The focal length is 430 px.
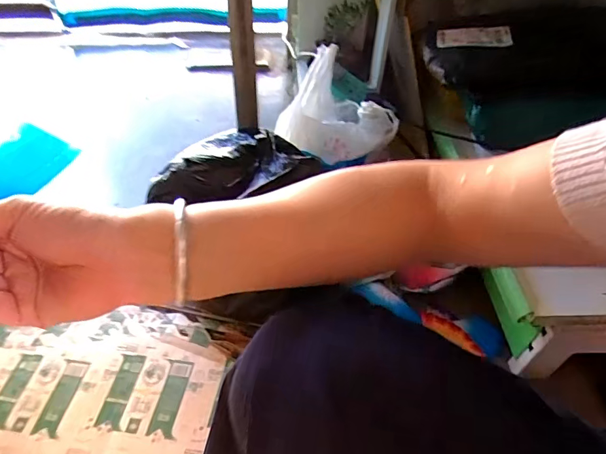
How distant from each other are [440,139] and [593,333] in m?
0.42

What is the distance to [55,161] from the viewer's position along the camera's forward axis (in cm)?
32.2

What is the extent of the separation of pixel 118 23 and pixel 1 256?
1605 millimetres

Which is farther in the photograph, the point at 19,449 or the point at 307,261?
the point at 19,449

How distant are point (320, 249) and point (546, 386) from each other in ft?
2.38

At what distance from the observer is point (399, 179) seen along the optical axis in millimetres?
295

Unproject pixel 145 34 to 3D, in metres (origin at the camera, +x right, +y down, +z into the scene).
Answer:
(-0.596, -0.729, 1.618)

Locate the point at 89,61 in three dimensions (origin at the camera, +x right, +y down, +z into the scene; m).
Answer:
(-0.818, -0.635, 1.643)

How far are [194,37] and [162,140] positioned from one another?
63.1cm

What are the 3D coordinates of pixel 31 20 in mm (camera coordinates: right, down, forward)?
(-1009, -768, 1591)

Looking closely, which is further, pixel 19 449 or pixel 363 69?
pixel 363 69

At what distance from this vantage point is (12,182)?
0.994 feet

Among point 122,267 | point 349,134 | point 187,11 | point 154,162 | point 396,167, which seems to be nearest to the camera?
point 122,267

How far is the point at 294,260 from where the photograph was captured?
275 mm

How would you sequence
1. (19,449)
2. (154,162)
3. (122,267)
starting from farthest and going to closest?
(154,162)
(19,449)
(122,267)

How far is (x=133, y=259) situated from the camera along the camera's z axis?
24.8 centimetres

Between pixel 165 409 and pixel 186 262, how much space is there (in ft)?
1.64

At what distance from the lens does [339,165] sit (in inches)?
34.93

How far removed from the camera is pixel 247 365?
274 millimetres

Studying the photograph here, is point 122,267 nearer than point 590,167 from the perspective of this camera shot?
No

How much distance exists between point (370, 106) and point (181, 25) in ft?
3.77

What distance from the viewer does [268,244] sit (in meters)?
0.27
